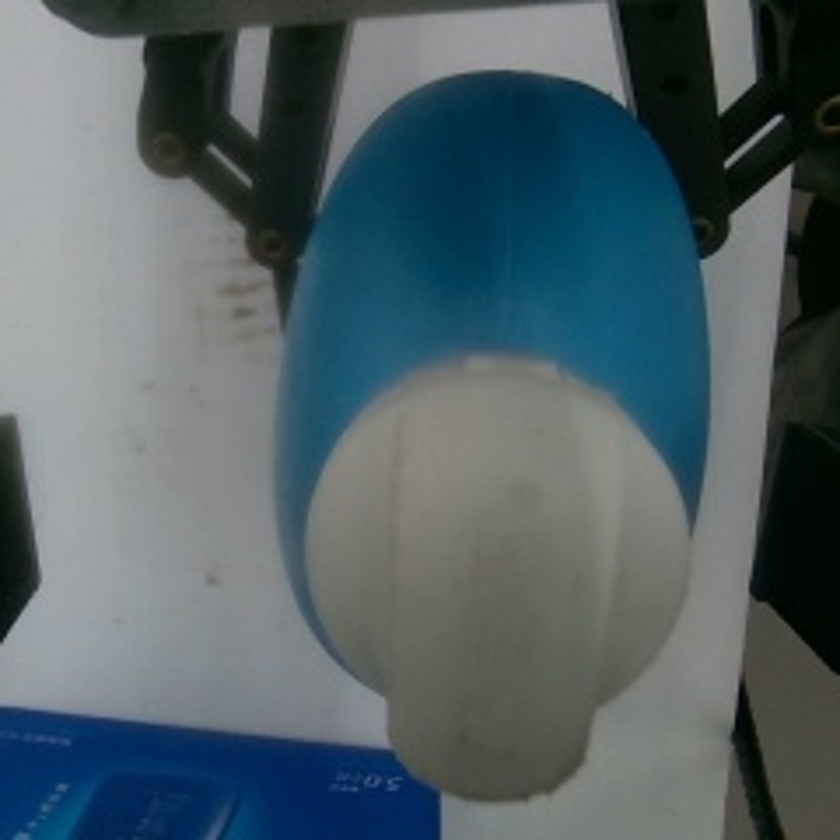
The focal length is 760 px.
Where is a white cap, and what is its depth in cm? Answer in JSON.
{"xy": [498, 537], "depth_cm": 4.8}
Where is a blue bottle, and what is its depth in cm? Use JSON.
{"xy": [491, 432], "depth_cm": 5.0}
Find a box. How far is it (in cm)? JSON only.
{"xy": [43, 778], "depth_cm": 35.5}
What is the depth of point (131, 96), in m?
0.351
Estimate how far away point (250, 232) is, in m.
0.105
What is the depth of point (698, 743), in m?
0.365
